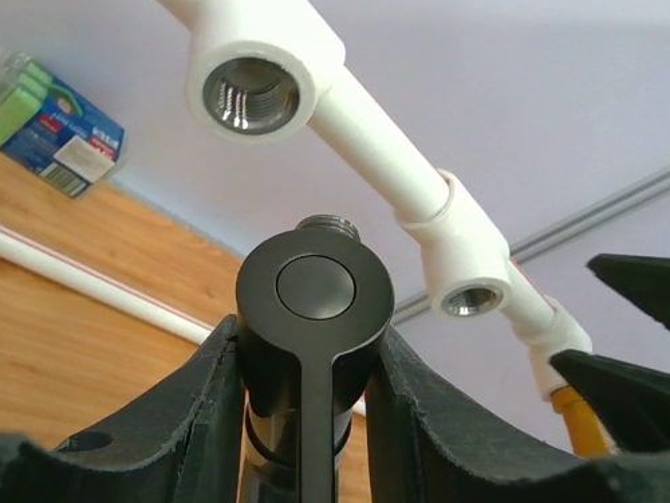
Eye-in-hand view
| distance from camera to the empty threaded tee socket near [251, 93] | 0.178 metres |
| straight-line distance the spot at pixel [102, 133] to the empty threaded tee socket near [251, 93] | 0.481 metres |
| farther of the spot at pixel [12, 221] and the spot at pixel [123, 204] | the spot at pixel [123, 204] |
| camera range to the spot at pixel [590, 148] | 0.861 metres |
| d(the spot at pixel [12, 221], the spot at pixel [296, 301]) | 0.533 metres |
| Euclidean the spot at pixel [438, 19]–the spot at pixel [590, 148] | 0.356 metres |
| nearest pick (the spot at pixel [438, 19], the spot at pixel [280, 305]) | the spot at pixel [280, 305] |
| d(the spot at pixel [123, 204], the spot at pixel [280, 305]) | 0.642 metres |
